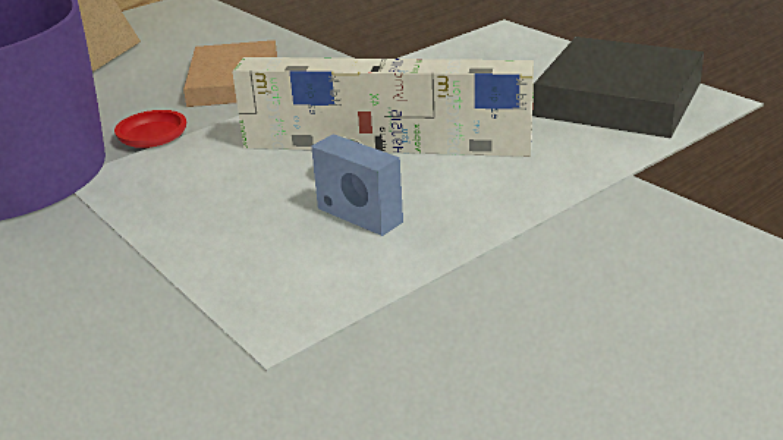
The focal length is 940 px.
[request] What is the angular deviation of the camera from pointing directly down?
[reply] 58 deg
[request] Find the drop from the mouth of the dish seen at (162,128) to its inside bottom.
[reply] 0.3 inches
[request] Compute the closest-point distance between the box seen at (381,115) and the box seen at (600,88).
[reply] 1.6 inches
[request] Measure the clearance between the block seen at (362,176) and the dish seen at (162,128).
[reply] 6.8 inches
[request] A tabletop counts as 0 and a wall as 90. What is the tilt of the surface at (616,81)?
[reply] 0 deg
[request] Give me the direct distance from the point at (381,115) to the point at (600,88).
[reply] 7.1 inches
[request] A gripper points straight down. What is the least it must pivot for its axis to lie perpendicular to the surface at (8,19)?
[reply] 89 deg
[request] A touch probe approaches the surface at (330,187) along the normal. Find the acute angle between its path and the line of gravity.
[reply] 89 deg
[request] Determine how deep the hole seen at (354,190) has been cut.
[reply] 0.4 inches
